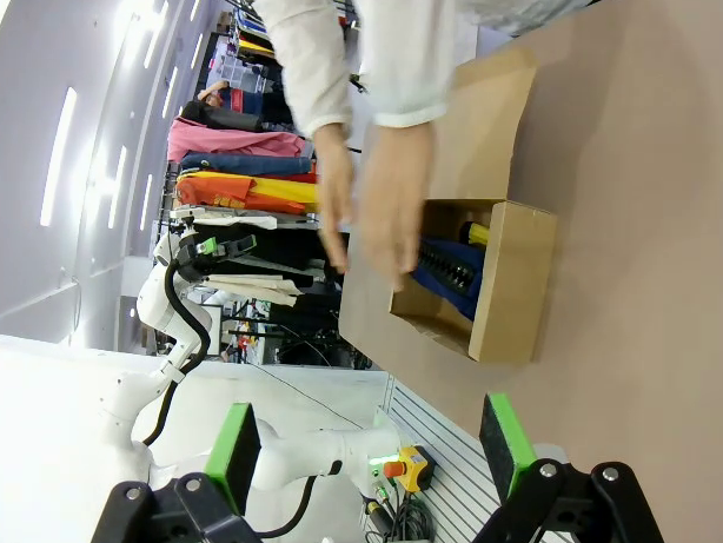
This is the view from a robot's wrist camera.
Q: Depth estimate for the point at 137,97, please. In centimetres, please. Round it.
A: I'd say 453 centimetres.
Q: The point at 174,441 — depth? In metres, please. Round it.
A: Roughly 1.61 metres.
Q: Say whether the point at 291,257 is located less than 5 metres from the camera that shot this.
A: yes
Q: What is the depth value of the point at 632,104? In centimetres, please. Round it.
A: It's roughly 37 centimetres from the lens.
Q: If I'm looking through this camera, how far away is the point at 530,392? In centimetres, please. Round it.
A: It's about 47 centimetres away.
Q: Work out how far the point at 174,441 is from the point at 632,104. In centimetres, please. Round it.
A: They're about 189 centimetres apart.
